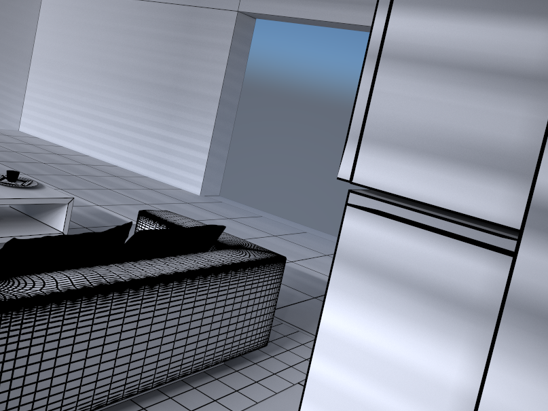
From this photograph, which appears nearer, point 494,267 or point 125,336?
point 494,267

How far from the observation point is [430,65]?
0.81m

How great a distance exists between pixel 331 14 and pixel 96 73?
3749 millimetres

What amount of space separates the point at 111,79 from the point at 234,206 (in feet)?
8.77

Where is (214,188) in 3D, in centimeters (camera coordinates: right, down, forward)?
(-73, -21, 738)

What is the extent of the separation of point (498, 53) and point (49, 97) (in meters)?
8.98

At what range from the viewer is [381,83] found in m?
0.86

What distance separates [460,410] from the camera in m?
0.81

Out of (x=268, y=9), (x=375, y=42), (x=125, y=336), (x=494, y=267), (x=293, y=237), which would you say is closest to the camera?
(x=494, y=267)

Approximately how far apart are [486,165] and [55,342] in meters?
1.63

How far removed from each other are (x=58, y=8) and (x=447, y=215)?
9.08 meters

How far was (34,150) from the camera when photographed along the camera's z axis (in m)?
7.82

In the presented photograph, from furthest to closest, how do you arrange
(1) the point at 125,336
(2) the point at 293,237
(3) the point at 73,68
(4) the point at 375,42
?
1. (3) the point at 73,68
2. (2) the point at 293,237
3. (1) the point at 125,336
4. (4) the point at 375,42

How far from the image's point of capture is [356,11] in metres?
5.94

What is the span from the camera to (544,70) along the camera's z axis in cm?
73

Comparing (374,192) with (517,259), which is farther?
(374,192)

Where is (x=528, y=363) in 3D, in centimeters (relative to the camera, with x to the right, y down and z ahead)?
(24, 15, 58)

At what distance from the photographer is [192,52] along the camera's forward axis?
7217 mm

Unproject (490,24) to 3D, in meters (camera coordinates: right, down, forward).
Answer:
(0.28, -0.24, 0.77)

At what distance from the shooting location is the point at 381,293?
868 millimetres

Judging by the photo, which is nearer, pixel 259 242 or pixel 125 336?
pixel 125 336

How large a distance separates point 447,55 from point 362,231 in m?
0.28

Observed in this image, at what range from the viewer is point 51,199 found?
3853 mm
